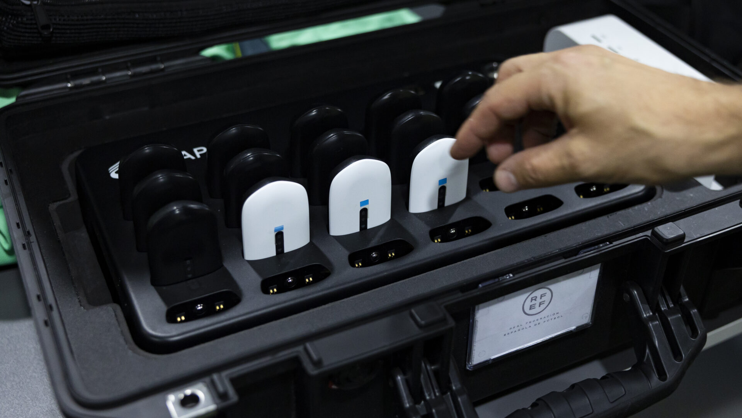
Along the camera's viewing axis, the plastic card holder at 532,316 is 72.8 centimeters out.
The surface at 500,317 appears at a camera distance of 71.4 centimeters.
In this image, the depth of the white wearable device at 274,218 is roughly 71.2 centimeters.
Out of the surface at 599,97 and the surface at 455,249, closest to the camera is the surface at 599,97.
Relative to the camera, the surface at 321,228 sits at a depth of 75.4 centimeters.
